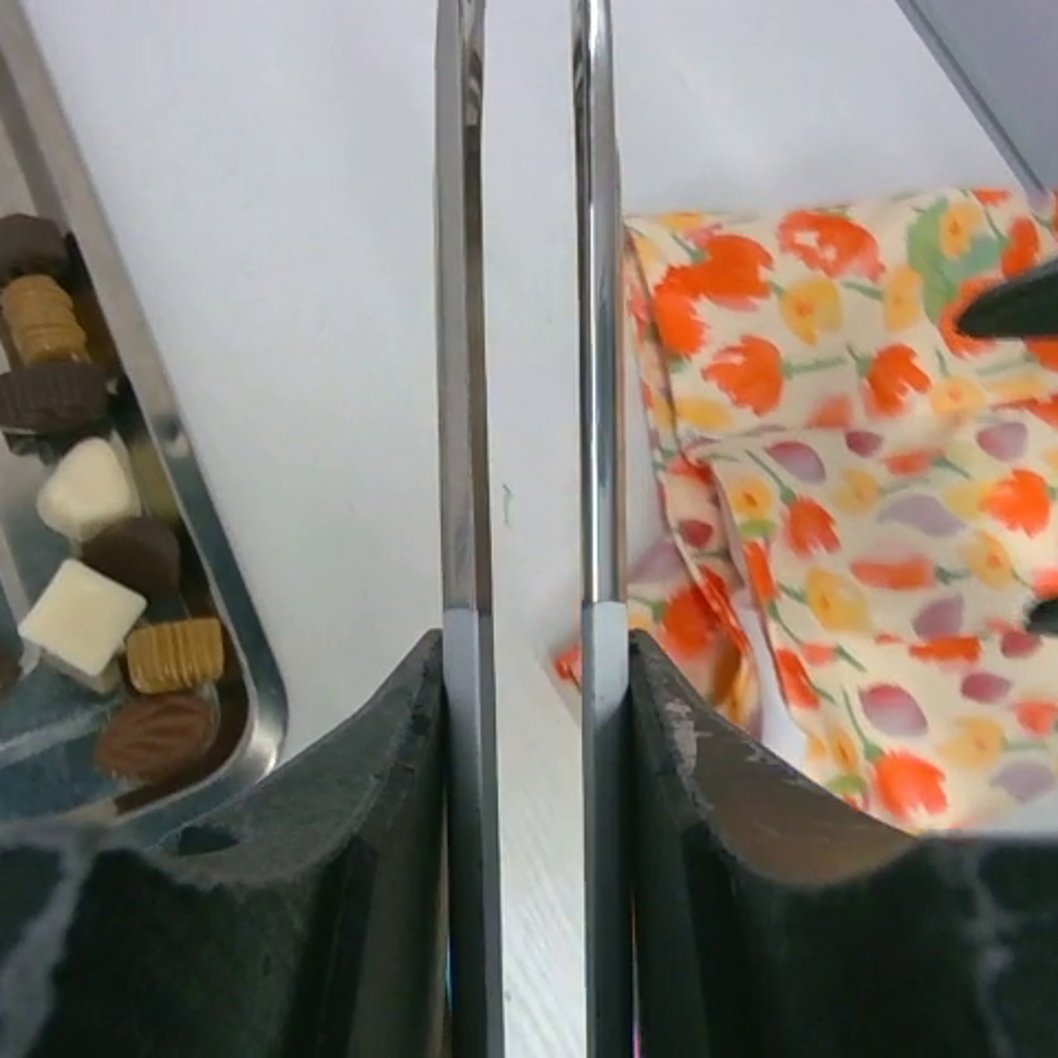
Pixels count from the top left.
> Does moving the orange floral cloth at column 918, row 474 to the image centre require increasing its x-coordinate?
no
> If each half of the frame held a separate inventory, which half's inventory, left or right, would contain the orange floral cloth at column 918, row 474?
right
